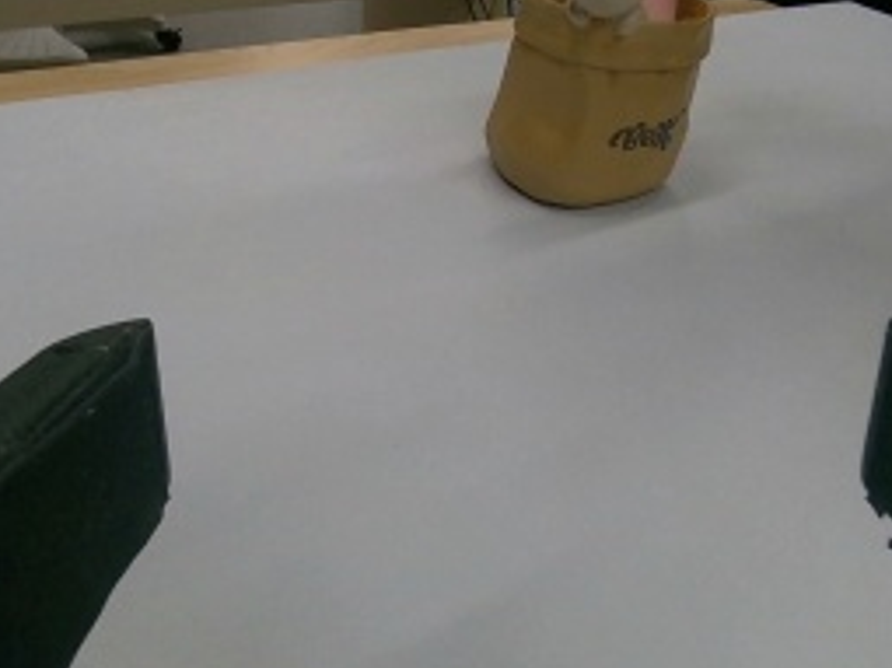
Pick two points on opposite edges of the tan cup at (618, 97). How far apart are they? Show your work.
Actual span: about 7.5 cm
Edges: (507, 67), (686, 115)
Apparent span = sqrt((686 - 507)^2 + (115 - 67)^2) = 185 px
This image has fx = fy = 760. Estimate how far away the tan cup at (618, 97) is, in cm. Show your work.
Depth = focal length * actual span / apparent span = 760 * 7.5 / 185 = 30.8 cm
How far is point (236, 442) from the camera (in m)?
0.20
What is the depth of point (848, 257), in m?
0.31
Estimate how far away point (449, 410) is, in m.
0.22
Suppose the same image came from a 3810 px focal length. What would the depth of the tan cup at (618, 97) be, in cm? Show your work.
Depth = focal length * actual span / apparent span = 3810 * 7.5 / 185 = 154.5 cm
